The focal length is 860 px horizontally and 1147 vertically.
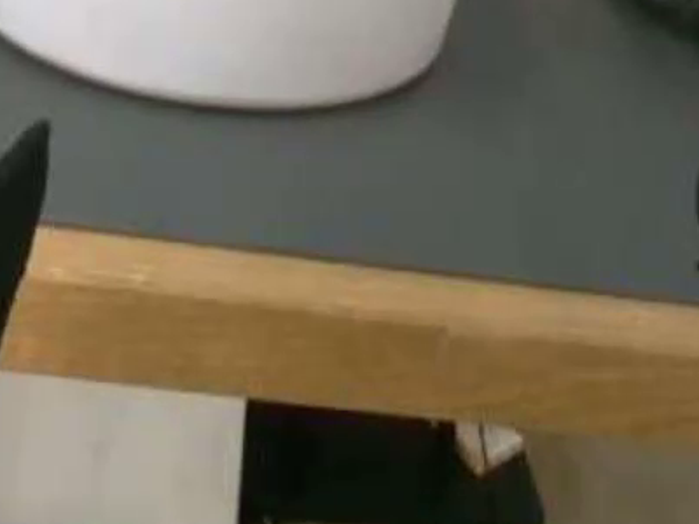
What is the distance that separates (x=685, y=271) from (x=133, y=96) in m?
0.18

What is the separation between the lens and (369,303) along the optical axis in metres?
0.22

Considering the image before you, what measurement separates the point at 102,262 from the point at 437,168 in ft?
0.37

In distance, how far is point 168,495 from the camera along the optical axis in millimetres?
1135

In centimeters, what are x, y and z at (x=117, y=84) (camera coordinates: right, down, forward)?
(-7.6, -4.4, 27.4)

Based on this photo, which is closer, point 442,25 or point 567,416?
point 567,416

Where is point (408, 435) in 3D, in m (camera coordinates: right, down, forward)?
(0.095, 0.208, 1.412)

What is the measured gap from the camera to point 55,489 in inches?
44.25

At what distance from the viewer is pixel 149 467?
1.12 m

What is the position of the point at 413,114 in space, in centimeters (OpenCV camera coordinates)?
(2.3, -4.0, 30.6)

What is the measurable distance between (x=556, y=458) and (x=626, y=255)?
129.7cm

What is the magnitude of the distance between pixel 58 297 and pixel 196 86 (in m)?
0.08

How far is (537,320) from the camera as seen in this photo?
0.23 metres

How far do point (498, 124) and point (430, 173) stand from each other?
0.159 ft

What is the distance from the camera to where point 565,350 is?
22.8 cm

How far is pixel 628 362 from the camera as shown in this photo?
0.23 m

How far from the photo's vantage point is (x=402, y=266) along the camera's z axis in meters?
0.23

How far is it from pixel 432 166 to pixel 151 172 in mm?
91

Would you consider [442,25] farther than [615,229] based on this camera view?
Yes

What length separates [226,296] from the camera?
0.720ft

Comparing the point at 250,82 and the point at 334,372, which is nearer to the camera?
the point at 334,372
